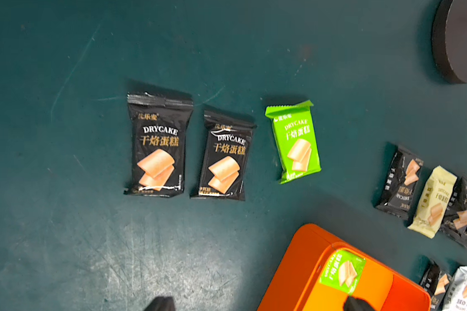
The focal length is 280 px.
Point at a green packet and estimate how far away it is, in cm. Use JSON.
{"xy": [294, 130], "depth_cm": 28.1}
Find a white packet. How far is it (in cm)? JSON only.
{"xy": [460, 294], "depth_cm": 42.8}
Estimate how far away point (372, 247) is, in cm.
36.4
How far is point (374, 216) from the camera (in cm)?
35.9
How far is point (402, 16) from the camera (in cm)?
33.4
